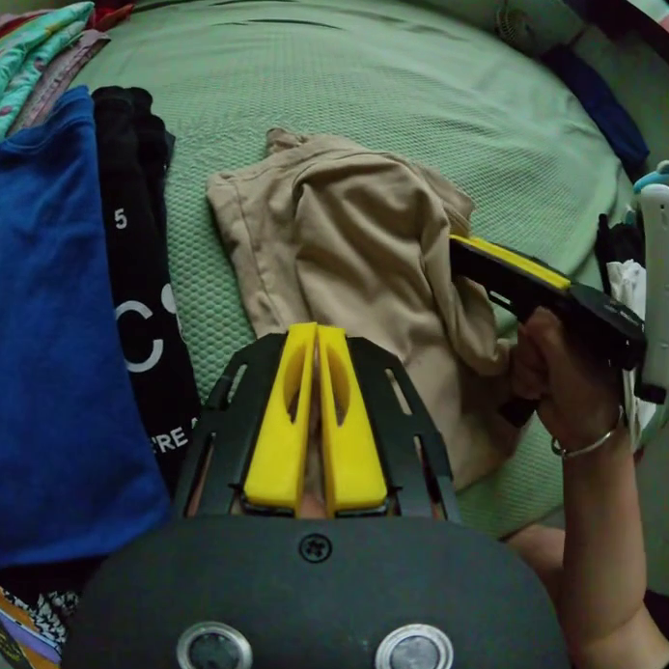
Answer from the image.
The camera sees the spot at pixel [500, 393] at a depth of 22.7cm.
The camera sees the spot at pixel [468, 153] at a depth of 28.7cm.
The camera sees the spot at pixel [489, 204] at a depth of 28.0cm.
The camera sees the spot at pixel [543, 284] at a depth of 15.4cm.
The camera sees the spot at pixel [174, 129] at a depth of 21.1cm.
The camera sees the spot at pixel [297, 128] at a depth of 23.6cm.
